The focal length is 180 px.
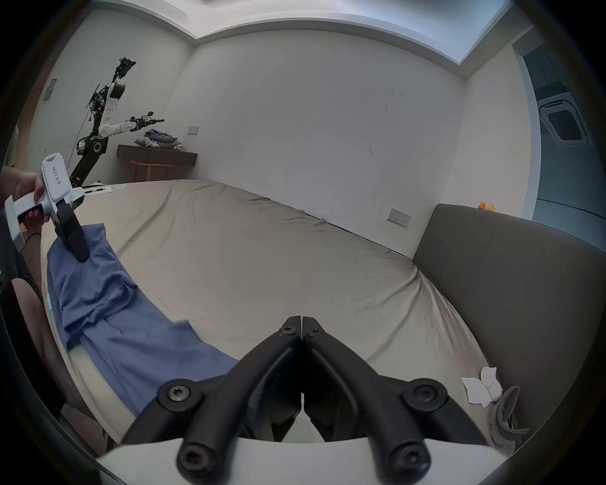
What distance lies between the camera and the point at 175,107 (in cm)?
142.4

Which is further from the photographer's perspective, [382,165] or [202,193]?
[382,165]

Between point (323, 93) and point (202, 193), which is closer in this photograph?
point (202, 193)

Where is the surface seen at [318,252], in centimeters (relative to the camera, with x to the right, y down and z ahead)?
(6.7, 3.9, 75.2)

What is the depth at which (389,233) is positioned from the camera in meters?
1.308

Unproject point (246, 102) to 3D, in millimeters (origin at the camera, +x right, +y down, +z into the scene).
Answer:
(-518, -1285, 1265)

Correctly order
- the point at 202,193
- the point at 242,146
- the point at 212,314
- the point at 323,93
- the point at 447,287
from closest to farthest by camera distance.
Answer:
1. the point at 212,314
2. the point at 447,287
3. the point at 202,193
4. the point at 323,93
5. the point at 242,146

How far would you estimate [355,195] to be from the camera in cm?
129.8

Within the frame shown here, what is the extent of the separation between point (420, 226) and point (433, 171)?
1.504 ft

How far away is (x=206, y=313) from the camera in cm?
28.7

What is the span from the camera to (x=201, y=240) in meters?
0.513

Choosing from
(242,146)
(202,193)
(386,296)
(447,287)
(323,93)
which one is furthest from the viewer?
(242,146)

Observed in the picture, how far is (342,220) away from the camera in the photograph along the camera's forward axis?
137.4cm

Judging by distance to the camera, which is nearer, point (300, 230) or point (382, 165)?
point (300, 230)

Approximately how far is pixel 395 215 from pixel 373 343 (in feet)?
3.800

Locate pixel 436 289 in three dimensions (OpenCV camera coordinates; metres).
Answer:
(0.722, 0.255, 0.779)

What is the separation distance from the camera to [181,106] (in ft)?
4.602

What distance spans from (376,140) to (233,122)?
126.8 cm

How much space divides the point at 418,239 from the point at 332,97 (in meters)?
1.331

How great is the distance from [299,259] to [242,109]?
60.70 inches

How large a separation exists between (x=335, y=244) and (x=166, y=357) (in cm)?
85.2

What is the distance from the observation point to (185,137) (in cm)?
149.6

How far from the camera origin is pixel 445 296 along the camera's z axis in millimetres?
699
